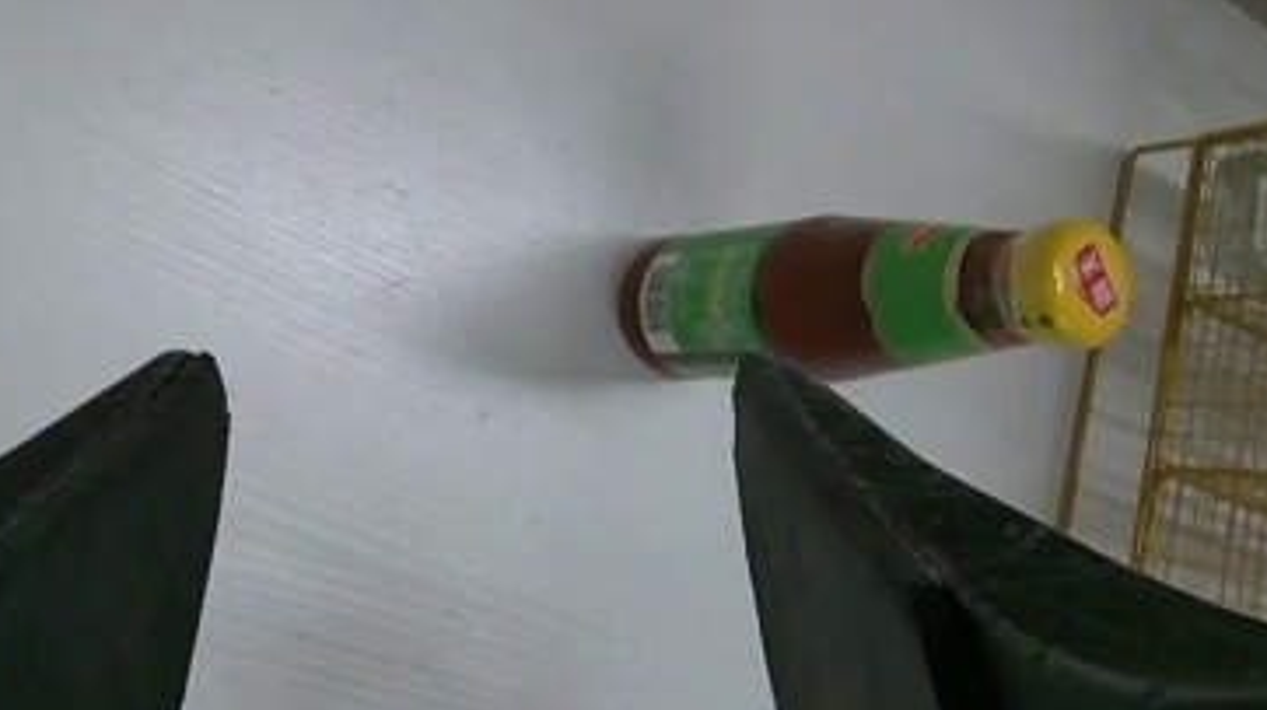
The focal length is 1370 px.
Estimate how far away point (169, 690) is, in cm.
12.3
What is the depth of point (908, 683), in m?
0.080
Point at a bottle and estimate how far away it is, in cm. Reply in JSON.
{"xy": [845, 295], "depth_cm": 39.6}
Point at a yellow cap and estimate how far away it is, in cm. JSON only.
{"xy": [1069, 267], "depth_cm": 34.0}
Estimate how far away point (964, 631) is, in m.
0.074
